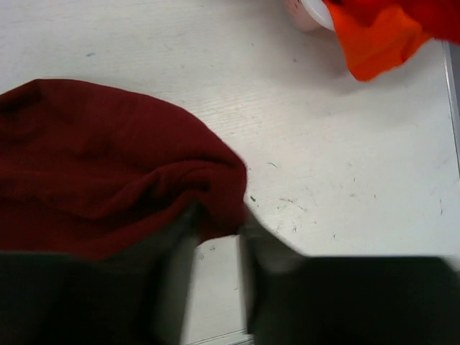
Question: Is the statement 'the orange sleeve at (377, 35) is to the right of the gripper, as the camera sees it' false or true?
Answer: True

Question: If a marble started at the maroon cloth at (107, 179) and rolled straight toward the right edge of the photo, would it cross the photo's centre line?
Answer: Yes

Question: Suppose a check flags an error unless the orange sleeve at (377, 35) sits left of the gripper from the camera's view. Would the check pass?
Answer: No

